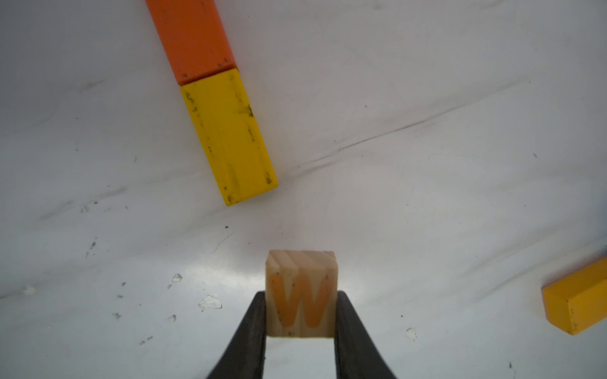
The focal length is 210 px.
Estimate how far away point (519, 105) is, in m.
0.141
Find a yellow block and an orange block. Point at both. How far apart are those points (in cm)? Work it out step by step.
Yellow block: pixel (216, 98), depth ≈ 10.1 cm
Orange block: pixel (186, 20), depth ≈ 9.6 cm
Difference in the image plane ≈ 3.3 cm
Depth difference = 10.1 - 9.6 = 0.5 cm
Distance = √(difference in the image plane² + depth difference²) = √(3.3² + 0.5²) = 3.3 cm
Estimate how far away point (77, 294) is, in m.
0.117
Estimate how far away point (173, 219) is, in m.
0.119
